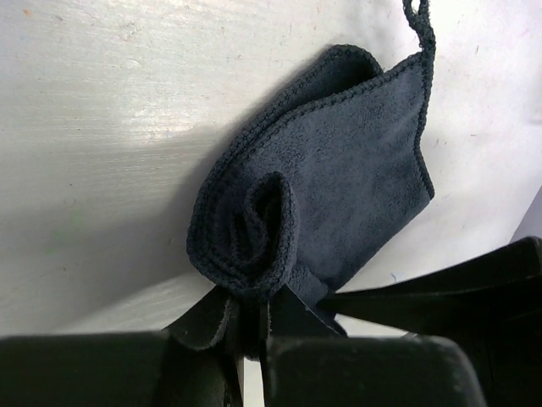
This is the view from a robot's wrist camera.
Which is further off, the spot at pixel x=149, y=318 or the spot at pixel x=113, y=99? Answer: spot at pixel x=149, y=318
Farther one, the spot at pixel x=391, y=184 or the spot at pixel x=140, y=274? Answer: spot at pixel x=391, y=184
What's the z-distance of the spot at pixel x=284, y=290 from the camera (cm)? Number only. Answer: 10.3
Depth comparison between the spot at pixel x=298, y=178 and the spot at pixel x=136, y=75: which is farther? Answer: spot at pixel x=298, y=178
how far apart the spot at pixel x=391, y=184 and the spot at pixel x=140, y=274
(Unit: cm) Number only. Answer: 14.9
Not the pixel distance, the real one: how far is the spot at pixel x=136, y=75 from the spot at pixel x=113, y=99 (cm)? Number only. Answer: 1.0
Taking depth into account, what's the distance between the spot at pixel x=284, y=290 and the spot at pixel x=298, y=178 (cm)? Number only. Answer: 6.2
